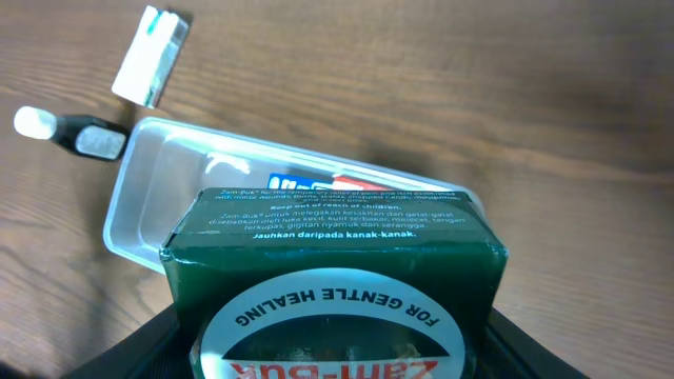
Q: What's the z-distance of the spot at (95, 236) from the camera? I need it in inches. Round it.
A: Approx. 18in
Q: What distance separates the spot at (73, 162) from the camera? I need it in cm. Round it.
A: Approx. 49cm
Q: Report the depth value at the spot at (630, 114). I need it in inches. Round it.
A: Approx. 11in
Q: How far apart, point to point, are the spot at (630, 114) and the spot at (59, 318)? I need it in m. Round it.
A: Approx. 0.70m
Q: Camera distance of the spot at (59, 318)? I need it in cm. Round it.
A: Approx. 47cm
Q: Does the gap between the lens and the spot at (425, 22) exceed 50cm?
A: Nope
